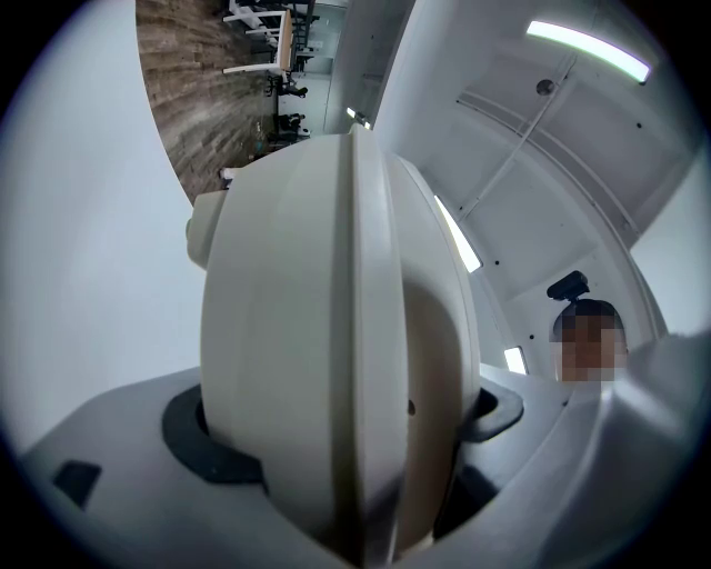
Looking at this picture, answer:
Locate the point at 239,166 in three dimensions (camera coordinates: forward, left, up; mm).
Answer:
(1977, 1760, 1740)

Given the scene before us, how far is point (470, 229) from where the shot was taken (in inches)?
85.07

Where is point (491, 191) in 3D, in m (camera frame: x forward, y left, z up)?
(1.761, -1.871, 1.205)

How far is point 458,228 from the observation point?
69.73 inches

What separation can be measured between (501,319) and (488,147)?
2.365 m

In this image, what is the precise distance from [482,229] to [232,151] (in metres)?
3.665

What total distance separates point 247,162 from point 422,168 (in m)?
3.250

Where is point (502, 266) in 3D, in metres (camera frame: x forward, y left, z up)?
(1.775, -1.935, 0.178)

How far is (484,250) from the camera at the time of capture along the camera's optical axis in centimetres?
198.5

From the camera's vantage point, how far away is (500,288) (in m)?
1.793

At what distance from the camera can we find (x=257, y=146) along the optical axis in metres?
2.716

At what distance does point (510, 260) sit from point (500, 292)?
43.8 centimetres

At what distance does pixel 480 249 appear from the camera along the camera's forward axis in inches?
79.19

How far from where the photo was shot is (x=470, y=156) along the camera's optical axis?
6.233 ft

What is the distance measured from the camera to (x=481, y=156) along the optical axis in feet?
5.705

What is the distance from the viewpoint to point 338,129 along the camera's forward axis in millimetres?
5059
